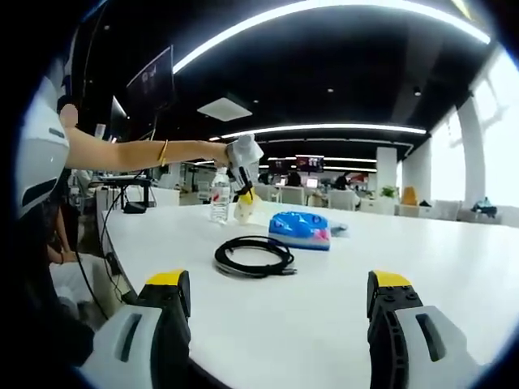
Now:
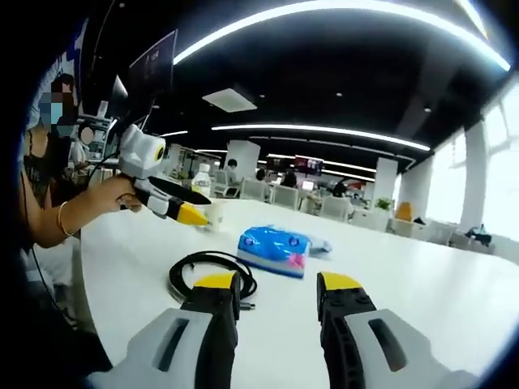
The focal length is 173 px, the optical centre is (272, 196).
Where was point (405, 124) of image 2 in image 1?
[399, 110]
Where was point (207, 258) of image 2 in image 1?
[243, 243]
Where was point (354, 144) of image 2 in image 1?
[351, 137]
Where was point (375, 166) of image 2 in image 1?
[374, 156]
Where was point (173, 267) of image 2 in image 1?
[217, 251]
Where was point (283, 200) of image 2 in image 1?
[290, 200]
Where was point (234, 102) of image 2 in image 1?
[229, 111]
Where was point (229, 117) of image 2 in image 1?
[225, 127]
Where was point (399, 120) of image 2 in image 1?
[392, 107]
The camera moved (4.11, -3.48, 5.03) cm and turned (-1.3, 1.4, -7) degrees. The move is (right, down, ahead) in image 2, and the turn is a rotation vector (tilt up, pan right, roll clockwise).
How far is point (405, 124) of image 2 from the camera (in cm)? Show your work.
Match in image 1: (399, 110)
Lens distortion: too large to triangulate
Depth by eye ≈ 263.2 cm
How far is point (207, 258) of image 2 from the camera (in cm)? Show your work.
Match in image 1: (243, 243)
Lens distortion: too large to triangulate
Depth by eye ≈ 27.6 cm
